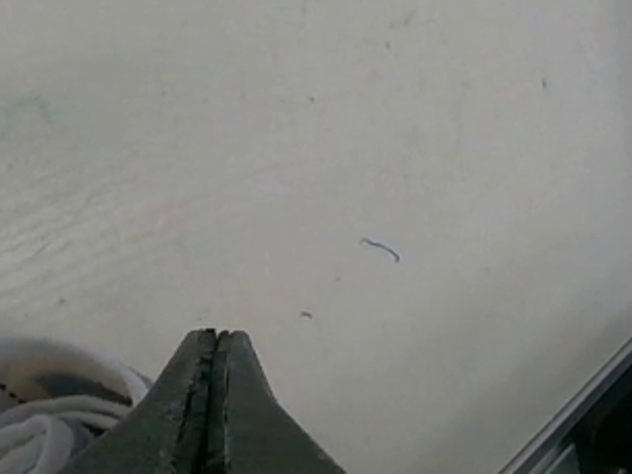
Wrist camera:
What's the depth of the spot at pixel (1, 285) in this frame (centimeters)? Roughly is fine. 21 centimeters
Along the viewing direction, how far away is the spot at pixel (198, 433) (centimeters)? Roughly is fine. 10 centimeters
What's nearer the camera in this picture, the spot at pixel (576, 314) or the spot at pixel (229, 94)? the spot at pixel (229, 94)
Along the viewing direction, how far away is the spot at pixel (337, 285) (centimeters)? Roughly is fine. 30 centimeters
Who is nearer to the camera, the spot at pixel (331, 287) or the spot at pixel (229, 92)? the spot at pixel (229, 92)
